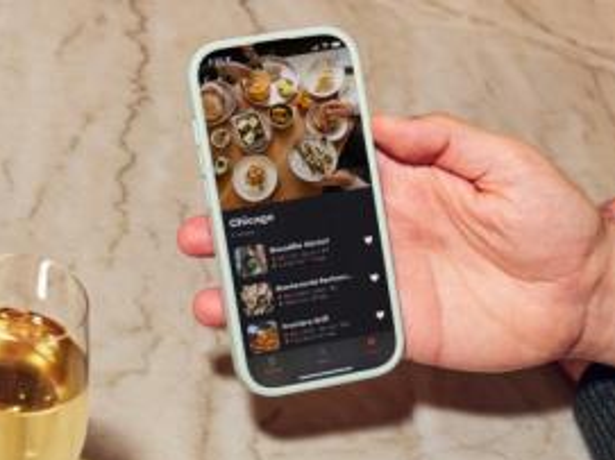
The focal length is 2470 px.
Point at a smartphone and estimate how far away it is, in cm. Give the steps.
Pixel: (293, 209)
Edges: (266, 37), (325, 386)
Apparent span = √((325 - 266)² + (386 - 37)²) = 354 px
Physical span ≈ 14.3 cm
Depth = focal length × physical span / apparent span = 2470 × 14.3 / 354 = 99.8 cm
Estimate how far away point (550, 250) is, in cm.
104.9
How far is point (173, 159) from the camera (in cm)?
108.8
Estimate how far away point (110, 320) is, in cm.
103.0
